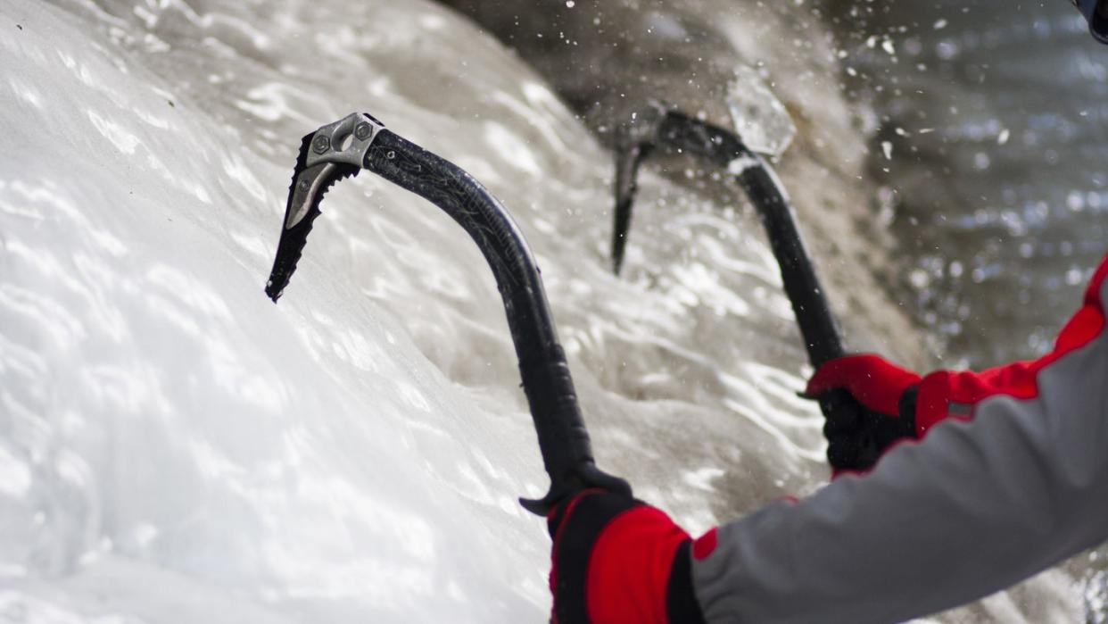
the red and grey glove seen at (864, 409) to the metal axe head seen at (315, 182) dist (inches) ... 21
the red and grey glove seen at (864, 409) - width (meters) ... 0.10
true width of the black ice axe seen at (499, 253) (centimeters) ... 19
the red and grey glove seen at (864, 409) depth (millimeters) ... 1357
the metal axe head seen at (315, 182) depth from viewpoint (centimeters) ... 122
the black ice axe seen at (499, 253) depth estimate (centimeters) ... 114
